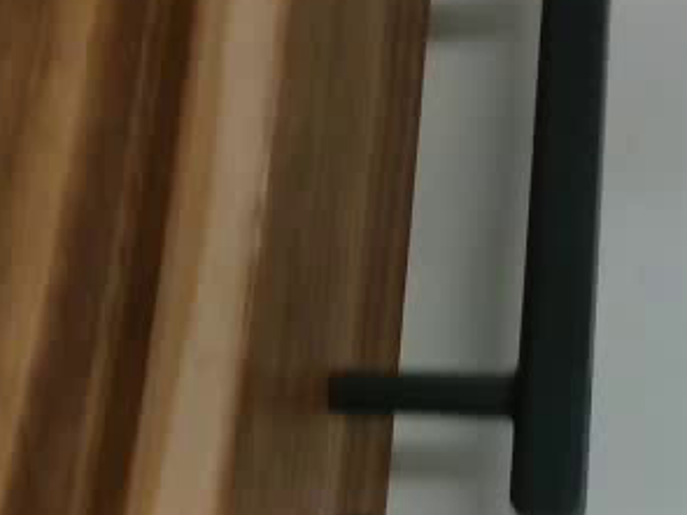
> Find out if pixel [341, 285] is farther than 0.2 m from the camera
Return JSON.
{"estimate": true}
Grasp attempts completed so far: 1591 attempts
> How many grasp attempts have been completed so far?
A total of 1591 grasp attempts have been completed so far.
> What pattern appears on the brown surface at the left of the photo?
The brown surface has a streaked, wood-grain pattern of light and dark bands.
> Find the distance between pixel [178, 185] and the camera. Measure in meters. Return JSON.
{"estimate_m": 0.258}
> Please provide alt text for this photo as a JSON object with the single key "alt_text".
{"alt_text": "Blurry close-up of a dark bar handle beside a brown wood-grain surface and a pale grey surface."}
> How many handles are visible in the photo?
There is one handle visible in the photo.
